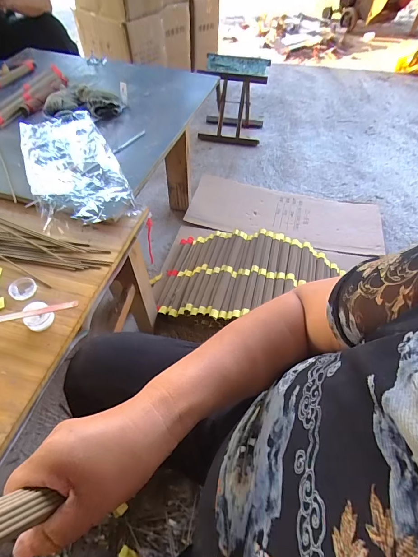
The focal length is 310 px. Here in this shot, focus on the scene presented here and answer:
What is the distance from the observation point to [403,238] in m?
1.181

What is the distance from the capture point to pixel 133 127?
77.6 centimetres

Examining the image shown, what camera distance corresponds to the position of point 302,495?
0.182 meters

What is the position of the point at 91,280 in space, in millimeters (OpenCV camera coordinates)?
(-187, 3, 502)

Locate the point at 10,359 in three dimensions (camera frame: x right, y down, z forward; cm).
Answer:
(-26.6, 10.8, 42.1)

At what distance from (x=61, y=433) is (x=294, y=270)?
84.3 cm

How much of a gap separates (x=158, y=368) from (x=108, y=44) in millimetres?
1951

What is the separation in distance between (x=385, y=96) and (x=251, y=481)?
230.1cm

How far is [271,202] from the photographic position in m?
1.257

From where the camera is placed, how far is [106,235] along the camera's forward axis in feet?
1.854

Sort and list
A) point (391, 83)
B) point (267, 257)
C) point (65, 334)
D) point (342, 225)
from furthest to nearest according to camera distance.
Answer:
point (391, 83) → point (342, 225) → point (267, 257) → point (65, 334)

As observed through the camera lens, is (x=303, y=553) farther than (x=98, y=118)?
No

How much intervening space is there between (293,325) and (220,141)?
1.421 metres

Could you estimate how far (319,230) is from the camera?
1143 mm

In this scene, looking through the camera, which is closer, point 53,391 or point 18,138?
point 18,138

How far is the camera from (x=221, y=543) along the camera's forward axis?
0.964 ft

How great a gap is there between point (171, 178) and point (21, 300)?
0.757 meters

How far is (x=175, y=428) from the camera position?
0.220 meters

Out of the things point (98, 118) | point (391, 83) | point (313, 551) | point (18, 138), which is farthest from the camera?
point (391, 83)

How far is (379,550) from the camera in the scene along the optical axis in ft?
0.449

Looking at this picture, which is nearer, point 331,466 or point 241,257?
point 331,466

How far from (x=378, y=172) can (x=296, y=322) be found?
139.0cm

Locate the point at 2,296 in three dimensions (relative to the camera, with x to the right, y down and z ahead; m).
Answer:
(-0.314, 0.027, 0.479)
